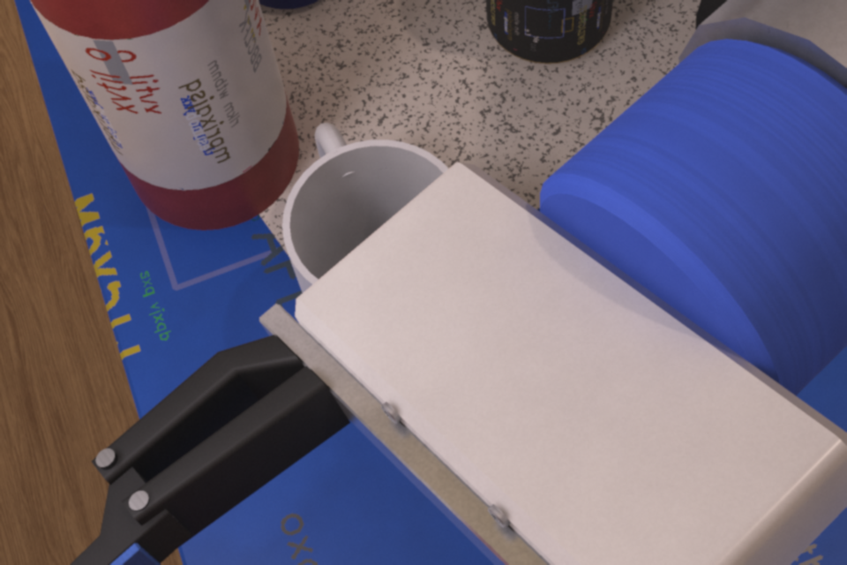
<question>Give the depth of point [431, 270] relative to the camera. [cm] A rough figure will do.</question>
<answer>27 cm</answer>
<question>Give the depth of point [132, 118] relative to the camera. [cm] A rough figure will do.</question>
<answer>53 cm</answer>
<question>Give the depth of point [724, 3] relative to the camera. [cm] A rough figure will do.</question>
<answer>28 cm</answer>
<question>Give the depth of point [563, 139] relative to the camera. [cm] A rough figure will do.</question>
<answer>63 cm</answer>
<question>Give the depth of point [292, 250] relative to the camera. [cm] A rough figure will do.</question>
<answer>49 cm</answer>
